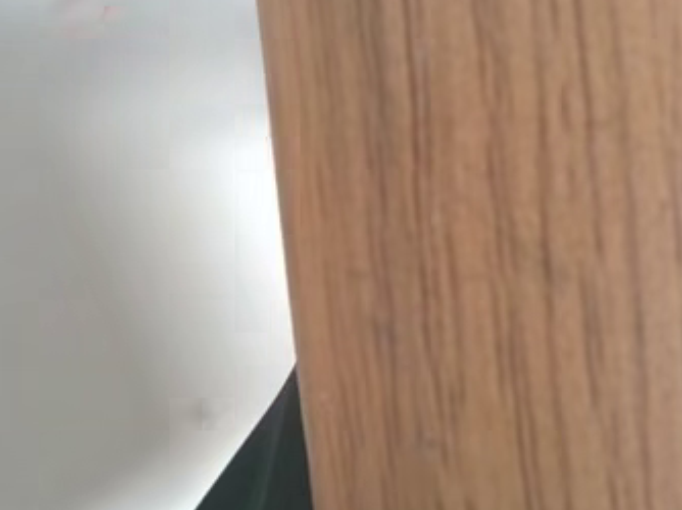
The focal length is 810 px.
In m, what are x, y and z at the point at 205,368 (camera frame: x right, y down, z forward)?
(-0.037, 0.031, 0.227)

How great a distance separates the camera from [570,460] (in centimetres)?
5.5

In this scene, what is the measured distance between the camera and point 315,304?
0.195ft

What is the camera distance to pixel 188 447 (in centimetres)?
21.4

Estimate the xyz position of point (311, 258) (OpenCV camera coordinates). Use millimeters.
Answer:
(-2, 0, 60)

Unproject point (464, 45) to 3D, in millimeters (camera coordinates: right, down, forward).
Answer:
(9, -15, 58)

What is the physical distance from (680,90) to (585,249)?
13 millimetres

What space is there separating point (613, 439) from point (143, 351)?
17.3 centimetres

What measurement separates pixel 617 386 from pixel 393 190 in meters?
0.021

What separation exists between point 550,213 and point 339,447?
0.023 metres

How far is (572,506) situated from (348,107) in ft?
0.108

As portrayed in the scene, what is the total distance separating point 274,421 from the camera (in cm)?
8.0

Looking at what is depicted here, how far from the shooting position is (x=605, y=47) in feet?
0.184

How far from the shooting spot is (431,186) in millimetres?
58

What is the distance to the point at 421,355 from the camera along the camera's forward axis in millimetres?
58

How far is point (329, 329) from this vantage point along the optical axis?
2.33 inches

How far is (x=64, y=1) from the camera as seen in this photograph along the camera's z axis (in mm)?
222
